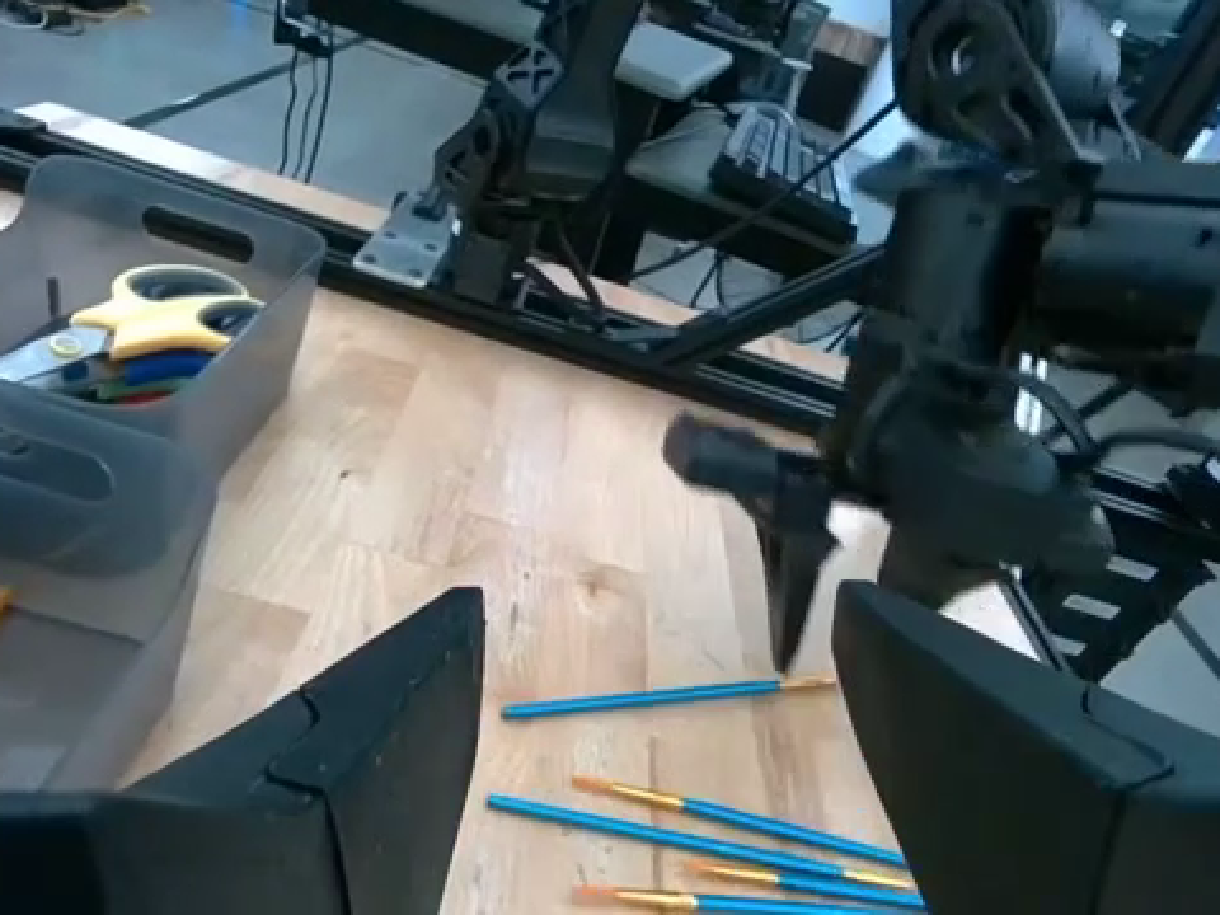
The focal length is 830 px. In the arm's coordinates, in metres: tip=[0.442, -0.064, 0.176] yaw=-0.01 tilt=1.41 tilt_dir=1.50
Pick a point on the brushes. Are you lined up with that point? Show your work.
Brushes: at (720, 812)
Going straight down, the gripper lands: below the image
Gap right in the image ≈ 0.099 m
Gap up in the image ≈ 0.113 m
Image right, in the arm's axes = (cos(yaw), sin(yaw)) = (cos(-0.01), sin(-0.01)) = (1.000, -0.010)
Image up, in the arm's axes = (-sin(yaw), cos(yaw)) = (0.010, 1.000)
Move = gap right × image right + gap up × image up = 0.099 × (1.000, -0.010) + 0.113 × (0.010, 1.000) = (0.100, 0.112) m
Target = tip + move = (0.442, -0.064) + (0.100, 0.112) = (0.542, 0.048) m
Distance to move = √(0.100² + 0.112²) = 0.150 m
Lined up (within 0.02 m)? 0.150 ≥ 0.02, so no
